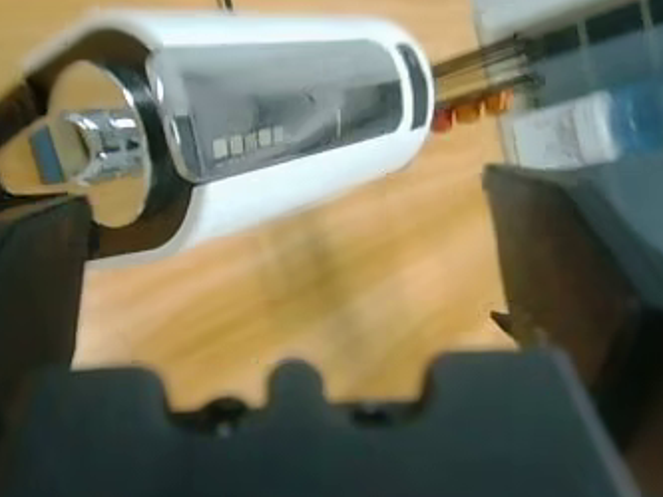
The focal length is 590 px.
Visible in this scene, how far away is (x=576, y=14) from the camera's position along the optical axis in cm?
257.4

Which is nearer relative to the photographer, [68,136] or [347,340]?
[68,136]

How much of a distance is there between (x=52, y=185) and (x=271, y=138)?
89 millimetres

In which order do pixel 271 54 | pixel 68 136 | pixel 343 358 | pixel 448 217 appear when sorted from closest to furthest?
pixel 68 136 < pixel 271 54 < pixel 343 358 < pixel 448 217

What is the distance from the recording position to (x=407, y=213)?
761 mm

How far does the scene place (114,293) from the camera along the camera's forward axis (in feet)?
1.339

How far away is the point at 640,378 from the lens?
8.4cm

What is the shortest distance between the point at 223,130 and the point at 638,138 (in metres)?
2.742

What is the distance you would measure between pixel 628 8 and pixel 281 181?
8.841ft

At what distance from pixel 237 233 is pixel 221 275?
4.2cm

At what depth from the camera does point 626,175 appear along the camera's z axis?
8.768 feet

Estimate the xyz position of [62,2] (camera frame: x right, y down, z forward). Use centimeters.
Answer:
(-18.9, -17.3, 39.8)

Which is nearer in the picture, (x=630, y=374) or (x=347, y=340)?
(x=630, y=374)

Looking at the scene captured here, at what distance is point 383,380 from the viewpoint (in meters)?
0.678

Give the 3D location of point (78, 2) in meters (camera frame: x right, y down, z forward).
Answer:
(-0.182, -0.178, 0.409)

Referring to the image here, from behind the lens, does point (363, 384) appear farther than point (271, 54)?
Yes

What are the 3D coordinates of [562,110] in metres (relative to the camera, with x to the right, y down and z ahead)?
(0.972, -0.587, 2.610)

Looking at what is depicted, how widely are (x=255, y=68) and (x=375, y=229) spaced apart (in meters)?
0.463

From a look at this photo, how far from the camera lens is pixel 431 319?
780 millimetres

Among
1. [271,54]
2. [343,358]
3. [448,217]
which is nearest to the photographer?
[271,54]

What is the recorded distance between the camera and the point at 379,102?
0.304 m

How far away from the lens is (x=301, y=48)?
267 millimetres

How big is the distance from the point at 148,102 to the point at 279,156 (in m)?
0.062
